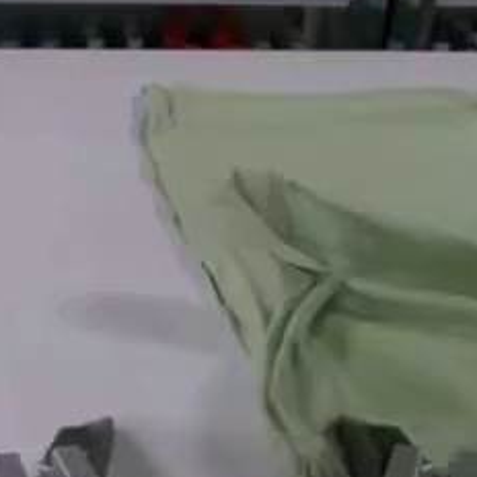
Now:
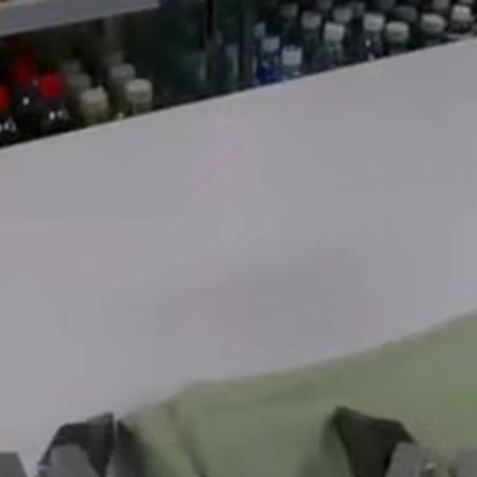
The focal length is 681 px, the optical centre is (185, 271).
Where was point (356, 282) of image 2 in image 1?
[367, 159]
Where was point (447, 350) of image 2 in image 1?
[403, 200]
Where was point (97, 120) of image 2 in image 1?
hidden
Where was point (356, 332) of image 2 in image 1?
[350, 180]
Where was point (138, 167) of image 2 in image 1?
[256, 75]
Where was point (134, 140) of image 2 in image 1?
[261, 61]
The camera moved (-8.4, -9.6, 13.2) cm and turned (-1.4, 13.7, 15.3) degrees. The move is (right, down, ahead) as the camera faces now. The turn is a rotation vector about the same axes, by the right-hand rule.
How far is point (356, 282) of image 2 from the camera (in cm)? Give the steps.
Same point in image 1: (367, 159)
Lens distortion: small
Without the rotation = (367, 159) rotated by (1.4, -13.7, -15.3) degrees = (165, 124)
Parallax in x = 165 - 356 = -191 px
Pixels from centre = 165 - 185 = -20 px
Depth = (focal length * move right - pixels from centre * move ahead) / parallax = (681 * (-8.4) - (-20) * 13.2) / (-191) = (-5720.4 - (-264)) / (-191) = -5456.4 / (-191) = 28.6 cm
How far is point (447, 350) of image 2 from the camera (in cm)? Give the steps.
Same point in image 1: (403, 200)
Lens distortion: small
Without the rotation = (403, 200) rotated by (1.4, -13.7, -15.3) degrees = (208, 155)
Parallax in x = 208 - 447 = -239 px
Pixels from centre = 208 - 185 = 23 px
Depth = (focal length * move right - pixels from centre * move ahead) / parallax = (681 * (-8.4) - 23 * 13.2) / (-239) = (-5720.4 - 303.6) / (-239) = -6024 / (-239) = 25.2 cm
